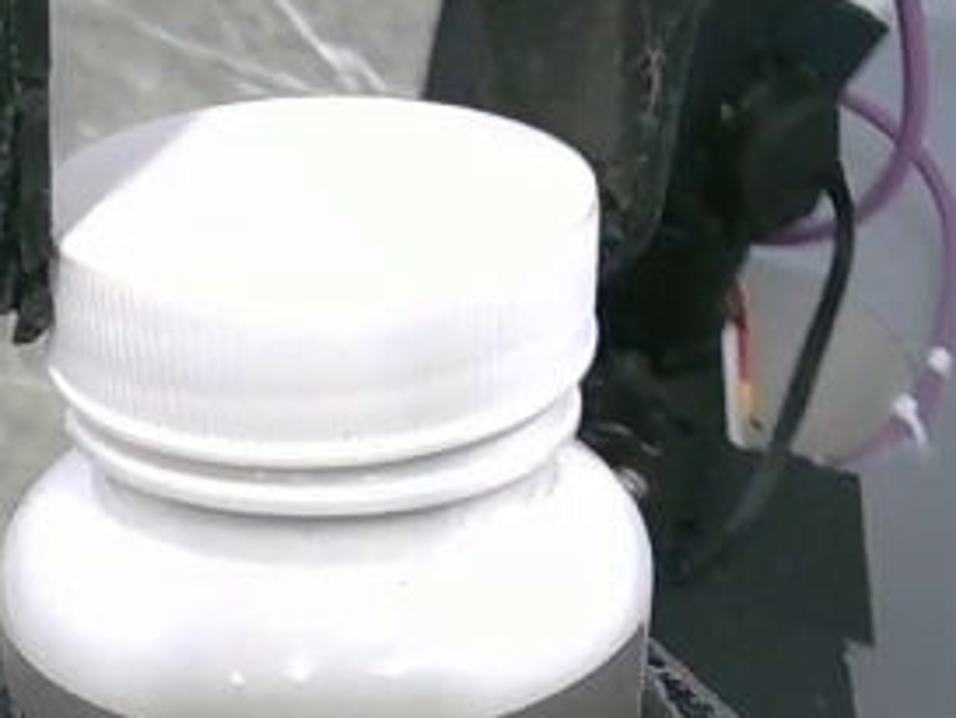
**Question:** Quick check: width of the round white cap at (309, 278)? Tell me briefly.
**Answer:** Looks like 1.4 inches.

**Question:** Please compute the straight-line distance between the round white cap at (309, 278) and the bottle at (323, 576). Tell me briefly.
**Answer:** ~0.7 inches

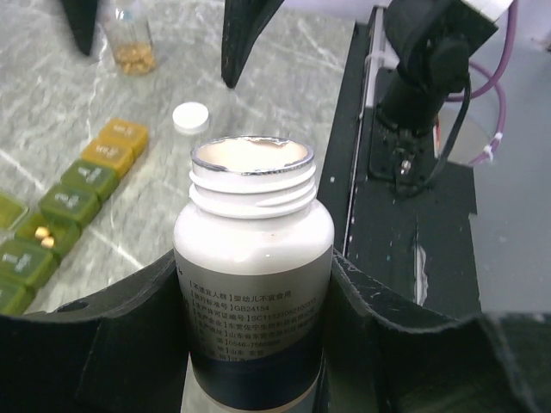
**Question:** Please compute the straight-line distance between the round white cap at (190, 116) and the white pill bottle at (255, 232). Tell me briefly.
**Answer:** ~12.4 inches

